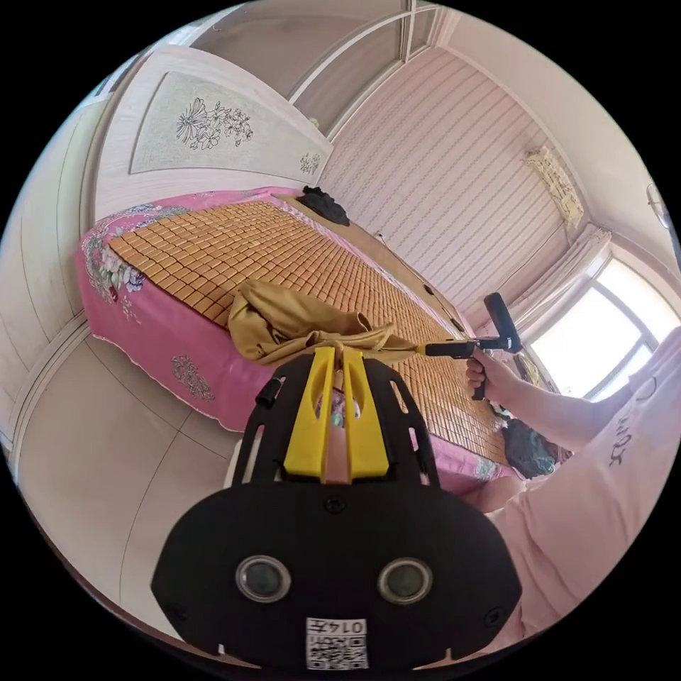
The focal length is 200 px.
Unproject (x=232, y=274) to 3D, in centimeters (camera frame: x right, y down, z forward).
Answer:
(-26.0, -16.5, 40.4)

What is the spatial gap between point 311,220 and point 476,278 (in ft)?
6.863

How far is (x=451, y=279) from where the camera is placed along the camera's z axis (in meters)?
2.171

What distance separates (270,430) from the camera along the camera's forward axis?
0.231 ft

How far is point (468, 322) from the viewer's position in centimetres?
245.8

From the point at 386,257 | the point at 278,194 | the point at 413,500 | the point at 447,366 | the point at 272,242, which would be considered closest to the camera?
the point at 413,500

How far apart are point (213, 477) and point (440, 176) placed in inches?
109.11

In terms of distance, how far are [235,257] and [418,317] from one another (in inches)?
35.62

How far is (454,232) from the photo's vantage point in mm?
1801

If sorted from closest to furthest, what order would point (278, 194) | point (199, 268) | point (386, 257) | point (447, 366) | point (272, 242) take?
1. point (199, 268)
2. point (272, 242)
3. point (447, 366)
4. point (278, 194)
5. point (386, 257)

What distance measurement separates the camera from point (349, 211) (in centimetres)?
184.9

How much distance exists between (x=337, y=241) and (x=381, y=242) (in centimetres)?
118.1

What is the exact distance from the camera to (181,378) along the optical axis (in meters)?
0.374

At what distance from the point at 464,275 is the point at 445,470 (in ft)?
7.663

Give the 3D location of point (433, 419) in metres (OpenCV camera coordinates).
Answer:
(0.256, 0.211, 0.521)

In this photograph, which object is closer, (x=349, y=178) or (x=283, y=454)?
(x=283, y=454)

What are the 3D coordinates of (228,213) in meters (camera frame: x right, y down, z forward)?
(-0.427, -0.490, 0.567)

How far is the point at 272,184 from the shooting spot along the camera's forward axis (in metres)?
1.012

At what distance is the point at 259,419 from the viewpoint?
74 millimetres

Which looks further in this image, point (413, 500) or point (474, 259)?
point (474, 259)

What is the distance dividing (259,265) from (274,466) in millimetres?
538

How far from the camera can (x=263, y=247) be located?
0.556 meters

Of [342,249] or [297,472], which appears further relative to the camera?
[342,249]
